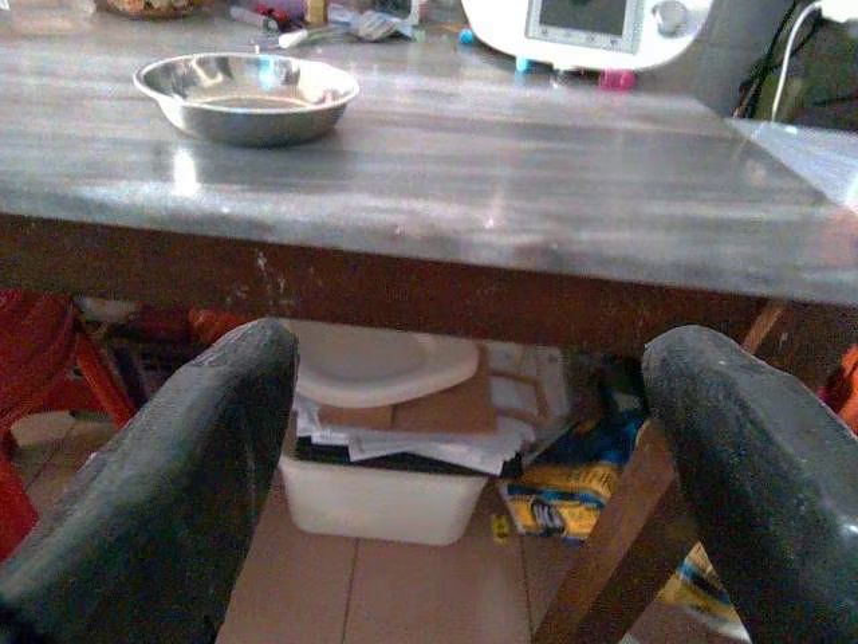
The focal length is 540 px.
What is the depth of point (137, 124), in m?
0.360
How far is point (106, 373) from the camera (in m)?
0.762
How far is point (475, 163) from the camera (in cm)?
36.1
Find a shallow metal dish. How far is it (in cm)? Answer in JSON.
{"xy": [221, 83], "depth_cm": 38.9}
